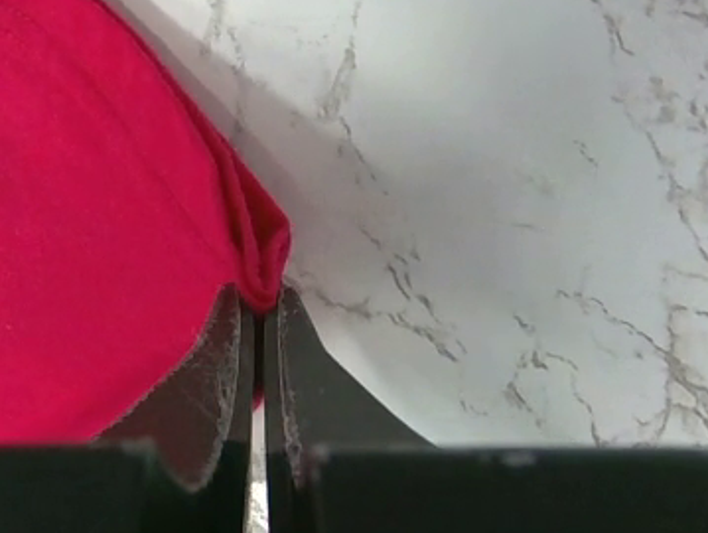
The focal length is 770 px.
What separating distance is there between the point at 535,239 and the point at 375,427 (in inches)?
2.83

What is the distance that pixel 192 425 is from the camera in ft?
0.275

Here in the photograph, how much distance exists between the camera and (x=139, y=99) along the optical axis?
166 millimetres

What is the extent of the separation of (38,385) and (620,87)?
0.500 ft

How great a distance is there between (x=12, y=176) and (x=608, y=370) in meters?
0.142

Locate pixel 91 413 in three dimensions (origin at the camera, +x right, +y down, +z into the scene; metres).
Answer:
(-0.065, 0.037, 0.190)

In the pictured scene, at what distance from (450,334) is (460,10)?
0.204ft

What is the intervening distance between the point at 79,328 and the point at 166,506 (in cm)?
15.4

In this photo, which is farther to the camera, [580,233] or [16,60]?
[16,60]

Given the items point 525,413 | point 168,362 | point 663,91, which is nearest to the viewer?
point 663,91

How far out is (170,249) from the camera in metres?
0.170

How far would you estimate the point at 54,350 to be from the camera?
18.9cm

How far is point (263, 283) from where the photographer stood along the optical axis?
0.151 m

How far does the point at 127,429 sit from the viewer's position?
82 millimetres

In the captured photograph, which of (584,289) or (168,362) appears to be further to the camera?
(168,362)

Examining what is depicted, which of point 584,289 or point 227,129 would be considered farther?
point 227,129

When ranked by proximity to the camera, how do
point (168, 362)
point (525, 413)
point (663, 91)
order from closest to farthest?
point (663, 91), point (525, 413), point (168, 362)

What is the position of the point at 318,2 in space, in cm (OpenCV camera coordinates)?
(-0.7, -5.4, 15.3)

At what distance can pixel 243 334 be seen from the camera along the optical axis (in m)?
0.119

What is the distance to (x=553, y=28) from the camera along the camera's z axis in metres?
0.137

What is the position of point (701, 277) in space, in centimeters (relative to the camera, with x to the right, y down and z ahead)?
(5.8, 0.2, 13.6)

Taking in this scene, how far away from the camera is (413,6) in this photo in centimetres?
14.6

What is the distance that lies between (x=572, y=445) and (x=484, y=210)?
4.6 cm
